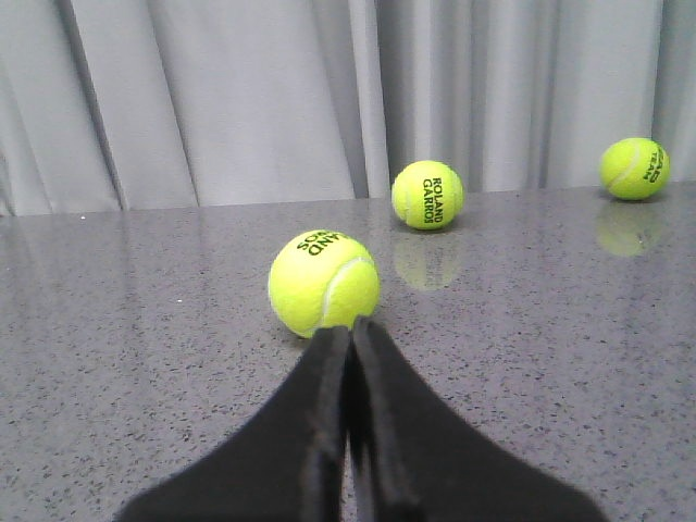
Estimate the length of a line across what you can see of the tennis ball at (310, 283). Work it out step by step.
Real size ≈ 6.6 cm
Opposite edges: (269, 293), (376, 268)
Apparent size = √((376 − 269)² + (293 − 268)²) = 110 px
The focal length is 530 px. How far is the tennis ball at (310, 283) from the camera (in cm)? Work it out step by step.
Depth = focal length × real size ÷ apparent size = 530 × 6.6 ÷ 110 = 31.8 cm
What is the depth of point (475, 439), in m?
0.072
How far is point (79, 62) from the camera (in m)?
0.623
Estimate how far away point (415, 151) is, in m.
0.657
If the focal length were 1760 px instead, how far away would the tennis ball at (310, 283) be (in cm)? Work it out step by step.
Depth = focal length × real size ÷ apparent size = 1760 × 6.6 ÷ 110 = 105.6 cm
